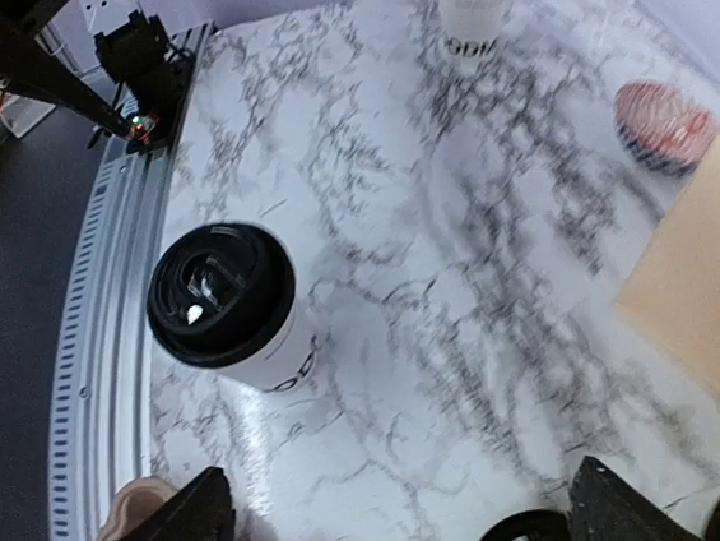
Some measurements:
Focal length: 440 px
I need the distance from the fingertips to the black lid at (222, 286). Report lengths in millimetres.
160 mm
